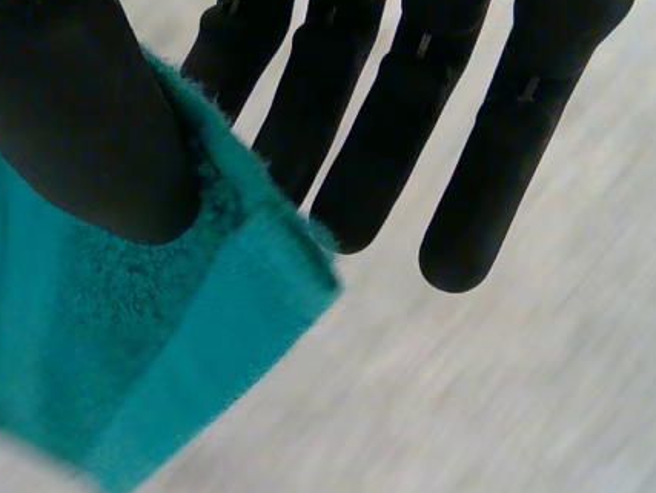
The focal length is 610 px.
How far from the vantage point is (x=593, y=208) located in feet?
1.853

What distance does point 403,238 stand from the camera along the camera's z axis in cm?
53.7

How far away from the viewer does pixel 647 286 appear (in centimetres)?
57.3

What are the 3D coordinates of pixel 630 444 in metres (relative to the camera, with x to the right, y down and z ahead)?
(0.272, 0.180, 0.567)

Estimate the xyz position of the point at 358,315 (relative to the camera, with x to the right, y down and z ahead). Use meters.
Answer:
(0.026, 0.060, 0.530)

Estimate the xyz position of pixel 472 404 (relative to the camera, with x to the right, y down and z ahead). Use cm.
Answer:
(12.7, 14.0, 54.6)

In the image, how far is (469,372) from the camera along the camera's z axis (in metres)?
0.546

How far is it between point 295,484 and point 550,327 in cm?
26.5

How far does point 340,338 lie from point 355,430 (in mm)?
81

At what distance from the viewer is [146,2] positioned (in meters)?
0.508

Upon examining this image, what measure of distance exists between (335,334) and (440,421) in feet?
0.401

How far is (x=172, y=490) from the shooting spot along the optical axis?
1.641ft

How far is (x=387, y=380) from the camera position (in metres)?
0.533

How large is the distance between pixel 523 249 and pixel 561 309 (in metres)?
0.064

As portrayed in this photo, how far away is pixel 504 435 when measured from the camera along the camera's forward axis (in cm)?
55.0

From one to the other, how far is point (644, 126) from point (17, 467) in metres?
0.629

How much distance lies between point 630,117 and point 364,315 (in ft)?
0.974

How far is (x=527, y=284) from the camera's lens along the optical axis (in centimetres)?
55.5
